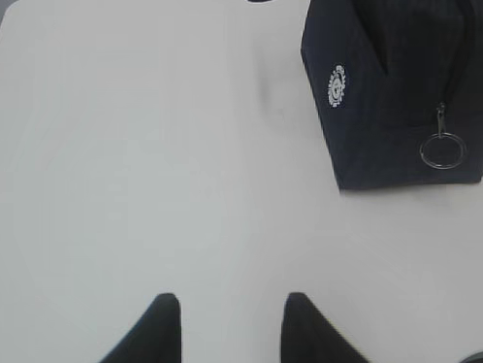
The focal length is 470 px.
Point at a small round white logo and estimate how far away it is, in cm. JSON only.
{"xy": [338, 77], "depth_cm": 34.0}
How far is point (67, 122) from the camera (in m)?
0.435
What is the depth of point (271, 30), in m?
0.504
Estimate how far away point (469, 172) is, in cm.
34.0
